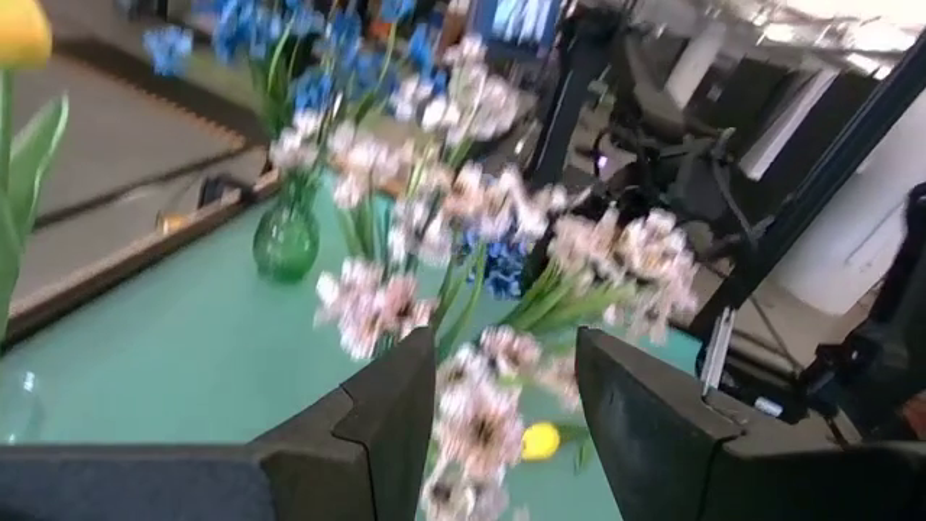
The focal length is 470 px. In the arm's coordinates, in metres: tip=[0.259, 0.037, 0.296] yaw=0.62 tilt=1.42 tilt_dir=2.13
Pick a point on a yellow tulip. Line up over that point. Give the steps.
Yellow tulip: pixel (541, 434)
Where the gripper would land: below the image
Gap right in the image ≈ 0.176 m
Gap up in the image ≈ 0.244 m
Image right, in the arm's axes = (cos(yaw), sin(yaw)) = (cos(0.62), sin(0.62)) = (0.814, 0.581)
Image up, in the arm's axes = (-sin(yaw), cos(yaw)) = (-0.581, 0.814)
Move = gap right × image right + gap up × image up = 0.176 × (0.814, 0.581) + 0.244 × (-0.581, 0.814) = (0.001, 0.301) m
Goal = tip + move = (0.259, 0.037) + (0.001, 0.301) = (0.260, 0.338) m
Distance to move = √(0.001² + 0.301²) = 0.301 m
Lined up before the move (within 0.02 m)? 0.301 ≥ 0.02, so no
